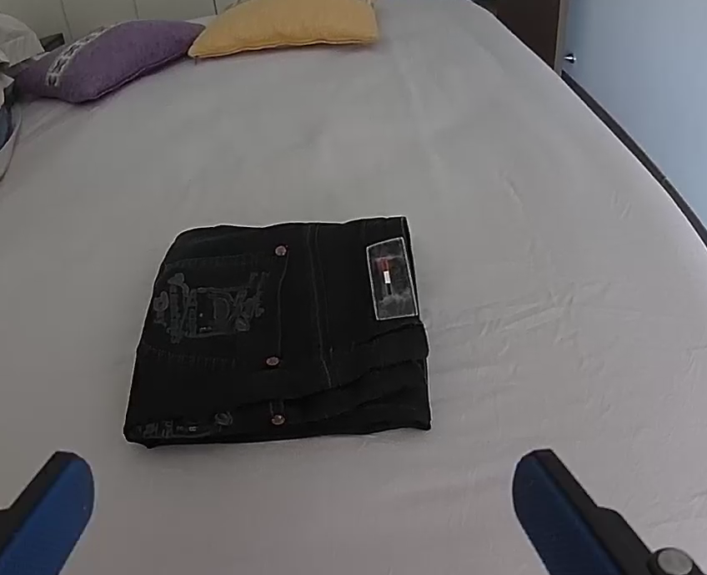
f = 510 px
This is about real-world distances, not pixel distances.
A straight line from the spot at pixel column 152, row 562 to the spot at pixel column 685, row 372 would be 531 mm long.
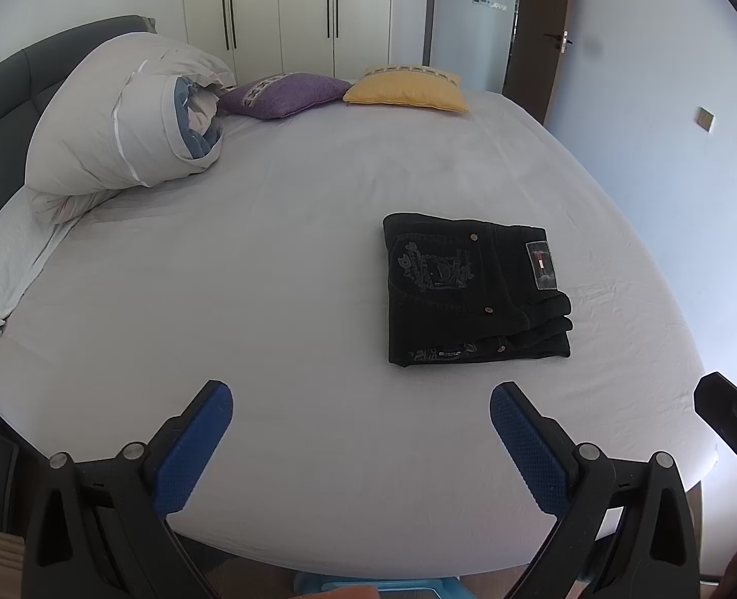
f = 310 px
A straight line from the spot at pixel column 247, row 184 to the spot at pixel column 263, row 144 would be 219 mm long.
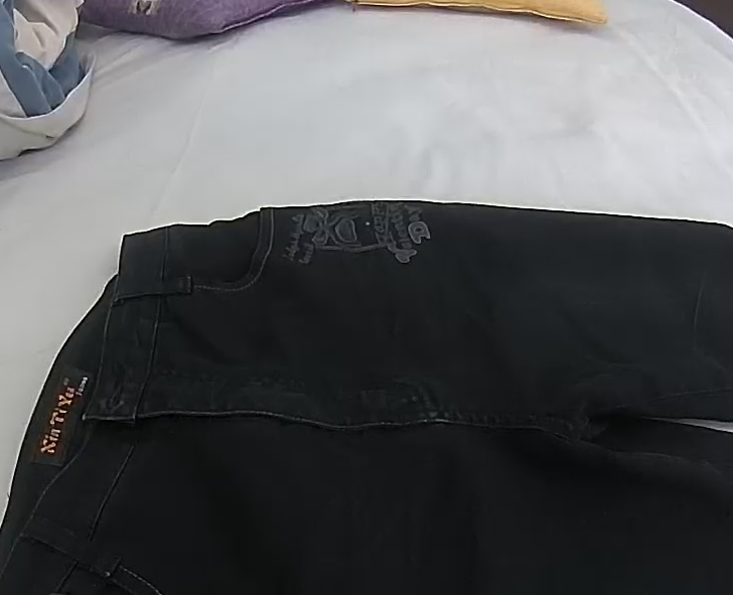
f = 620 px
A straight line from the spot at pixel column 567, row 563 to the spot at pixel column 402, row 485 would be 103 mm long.
